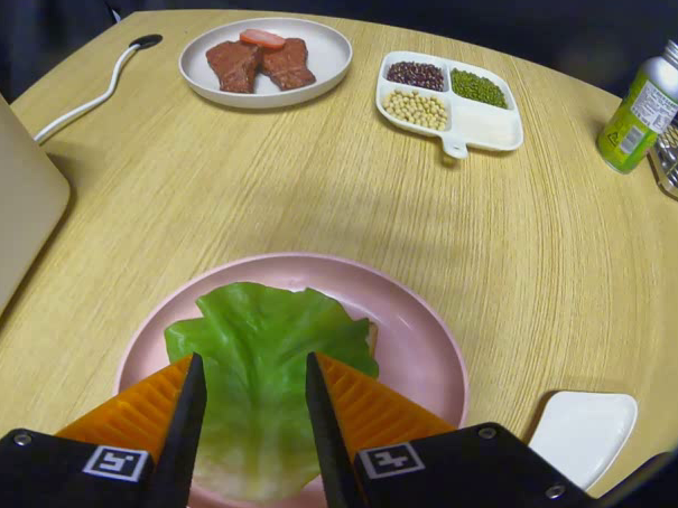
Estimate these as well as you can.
Camera-to-pink plate at [420, 353] range?
Options: 35.0cm | 22.0cm | 8.7cm | 13.8cm
Answer: 22.0cm
what depth is the point at [420, 427] at
Options: 2.9cm | 9.6cm | 5.3cm
Answer: 9.6cm
Guess how far the point at [461, 131] is from the lens.
Options: 32.0cm | 22.2cm | 46.0cm
Answer: 32.0cm
Would you say the bread at [371, 335] or the point at [42, 67] is farther from the camera?
Options: the point at [42, 67] | the bread at [371, 335]
Answer: the point at [42, 67]
